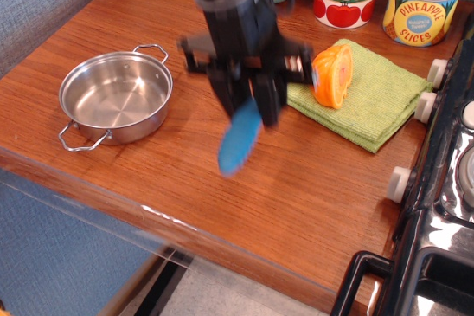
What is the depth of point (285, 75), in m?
0.353
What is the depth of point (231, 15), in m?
0.323
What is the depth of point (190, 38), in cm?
37.5
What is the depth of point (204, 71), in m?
0.384
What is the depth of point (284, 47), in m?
0.344
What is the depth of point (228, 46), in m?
0.344
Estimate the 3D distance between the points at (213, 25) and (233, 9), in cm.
2.8
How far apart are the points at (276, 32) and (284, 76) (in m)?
0.031
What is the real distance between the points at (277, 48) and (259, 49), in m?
0.012
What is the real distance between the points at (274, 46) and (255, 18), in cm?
2.4
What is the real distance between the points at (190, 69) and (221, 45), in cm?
5.0
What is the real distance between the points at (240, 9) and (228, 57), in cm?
4.4
